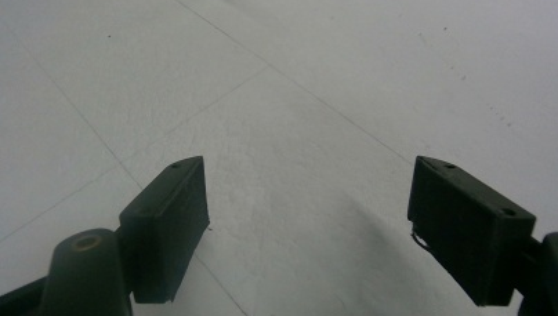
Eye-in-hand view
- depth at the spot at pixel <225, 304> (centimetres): 10.6
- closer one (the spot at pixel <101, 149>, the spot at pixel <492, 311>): spot at pixel <492, 311>
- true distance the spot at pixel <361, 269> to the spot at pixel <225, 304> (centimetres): 5.1
